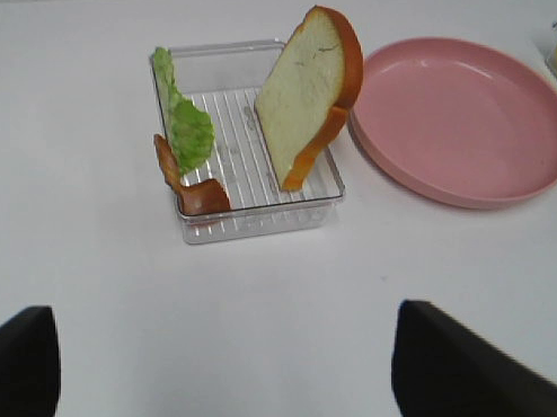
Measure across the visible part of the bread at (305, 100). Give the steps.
Real size ≈ 13.5 cm
Edge pixels: (272, 159), (349, 23)
Apparent size = √((349 − 272)² + (159 − 23)²) = 156 px
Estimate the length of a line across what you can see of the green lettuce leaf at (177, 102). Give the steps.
Real size ≈ 10.6 cm
Edge pixels: (157, 49), (202, 163)
Apparent size = √((202 − 157)² + (163 − 49)²) = 123 px
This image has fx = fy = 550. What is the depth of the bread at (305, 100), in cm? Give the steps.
Depth = focal length × real size / apparent size = 550 × 13.5 / 156 = 47.6 cm
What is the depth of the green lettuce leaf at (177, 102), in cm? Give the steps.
Depth = focal length × real size / apparent size = 550 × 10.6 / 123 = 47.4 cm
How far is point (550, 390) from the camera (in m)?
0.083
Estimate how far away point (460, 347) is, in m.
0.095
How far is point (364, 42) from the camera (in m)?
0.619
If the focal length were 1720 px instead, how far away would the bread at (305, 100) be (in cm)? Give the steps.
Depth = focal length × real size / apparent size = 1720 × 13.5 / 156 = 148.8 cm
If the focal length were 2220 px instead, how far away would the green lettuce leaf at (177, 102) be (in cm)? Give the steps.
Depth = focal length × real size / apparent size = 2220 × 10.6 / 123 = 191.3 cm
